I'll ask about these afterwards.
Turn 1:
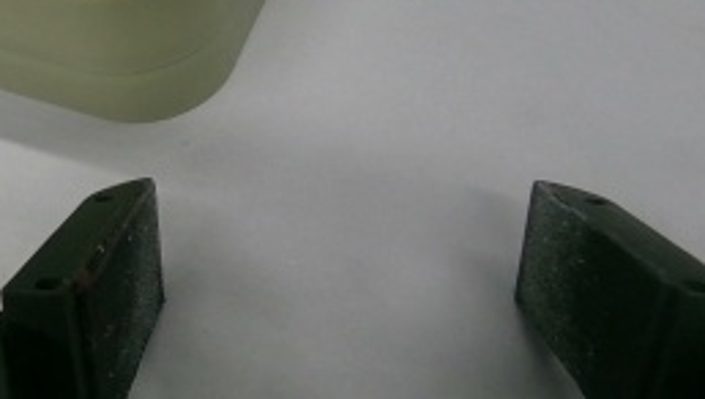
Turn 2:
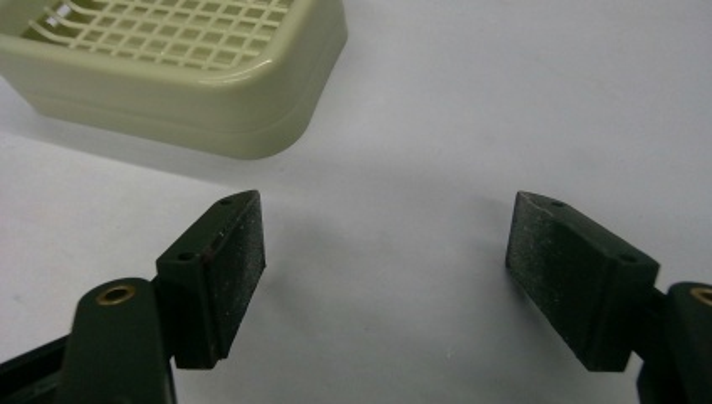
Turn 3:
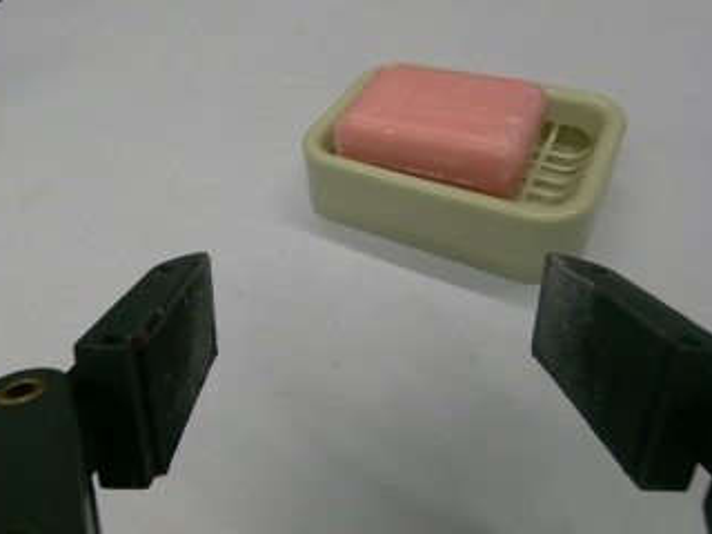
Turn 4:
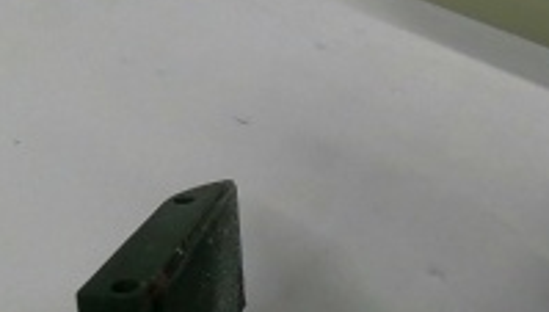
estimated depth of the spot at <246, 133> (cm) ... 13.4
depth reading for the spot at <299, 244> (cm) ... 11.7
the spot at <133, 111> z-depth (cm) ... 14.3
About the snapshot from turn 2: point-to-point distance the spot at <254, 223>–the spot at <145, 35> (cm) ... 10.8
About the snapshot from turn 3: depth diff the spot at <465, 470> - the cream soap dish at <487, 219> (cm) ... -2.8
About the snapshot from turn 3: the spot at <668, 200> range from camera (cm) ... 21.0
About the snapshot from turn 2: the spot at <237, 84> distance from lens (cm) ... 10.4
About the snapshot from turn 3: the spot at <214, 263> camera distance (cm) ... 21.5
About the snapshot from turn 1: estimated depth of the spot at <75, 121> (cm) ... 11.8
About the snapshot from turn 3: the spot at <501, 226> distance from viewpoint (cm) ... 17.7
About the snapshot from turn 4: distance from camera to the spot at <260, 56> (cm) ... 14.6
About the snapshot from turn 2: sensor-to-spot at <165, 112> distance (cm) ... 11.8
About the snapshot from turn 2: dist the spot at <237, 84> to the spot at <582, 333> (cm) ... 10.3
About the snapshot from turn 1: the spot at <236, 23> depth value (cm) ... 12.3
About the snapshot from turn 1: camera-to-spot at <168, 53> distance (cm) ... 10.8
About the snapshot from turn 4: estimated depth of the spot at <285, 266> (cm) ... 11.5
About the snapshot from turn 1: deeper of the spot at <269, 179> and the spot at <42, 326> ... spot at <269, 179>
